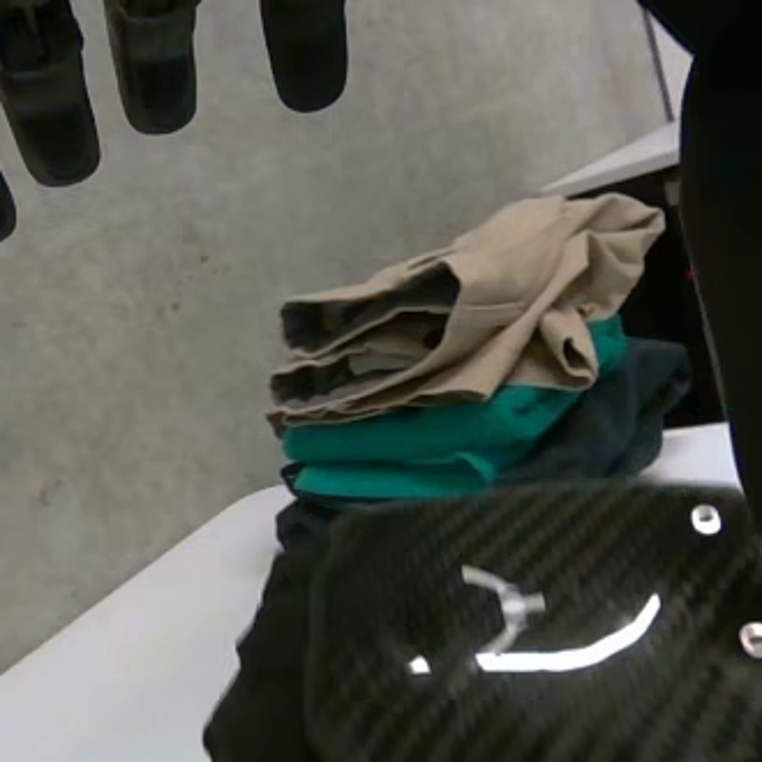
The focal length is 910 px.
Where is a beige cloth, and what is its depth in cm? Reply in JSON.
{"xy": [486, 312], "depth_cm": 51.2}
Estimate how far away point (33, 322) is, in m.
0.781
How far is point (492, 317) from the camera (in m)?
0.516
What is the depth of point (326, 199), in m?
1.153
